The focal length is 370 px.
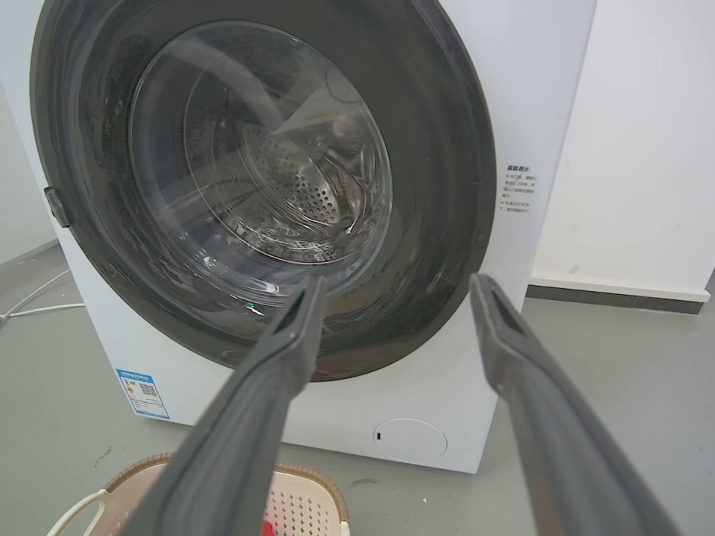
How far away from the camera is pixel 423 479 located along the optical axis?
603 mm

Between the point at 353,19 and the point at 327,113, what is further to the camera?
the point at 327,113

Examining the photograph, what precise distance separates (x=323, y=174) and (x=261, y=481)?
0.405 m

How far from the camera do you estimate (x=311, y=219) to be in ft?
1.579

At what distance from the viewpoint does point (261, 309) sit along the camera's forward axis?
1.600 feet

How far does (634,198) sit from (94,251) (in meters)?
1.086

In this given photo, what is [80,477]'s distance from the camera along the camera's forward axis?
63.4 centimetres

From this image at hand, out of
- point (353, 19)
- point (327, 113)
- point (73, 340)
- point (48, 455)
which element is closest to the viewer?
point (353, 19)

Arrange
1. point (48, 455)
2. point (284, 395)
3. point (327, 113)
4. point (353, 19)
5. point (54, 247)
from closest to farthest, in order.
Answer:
point (284, 395), point (353, 19), point (327, 113), point (48, 455), point (54, 247)

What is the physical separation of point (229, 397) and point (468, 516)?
2.033 ft

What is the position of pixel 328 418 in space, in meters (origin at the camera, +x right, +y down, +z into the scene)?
(-0.046, 0.237, 0.585)

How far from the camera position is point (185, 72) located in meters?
0.396

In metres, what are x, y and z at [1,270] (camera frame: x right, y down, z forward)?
(-1.163, 0.008, 1.260)

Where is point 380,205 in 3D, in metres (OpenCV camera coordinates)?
(0.025, -0.068, 0.397)

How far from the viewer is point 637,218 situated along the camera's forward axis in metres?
0.864

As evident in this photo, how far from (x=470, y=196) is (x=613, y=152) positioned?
2.409 feet

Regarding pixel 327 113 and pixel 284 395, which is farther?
pixel 327 113

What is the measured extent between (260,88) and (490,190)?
271mm

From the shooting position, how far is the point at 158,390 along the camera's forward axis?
2.131ft

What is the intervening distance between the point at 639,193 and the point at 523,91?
75.9 cm

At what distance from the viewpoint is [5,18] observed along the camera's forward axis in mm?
395

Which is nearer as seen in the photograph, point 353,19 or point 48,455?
point 353,19

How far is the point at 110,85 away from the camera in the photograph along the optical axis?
39.1 cm
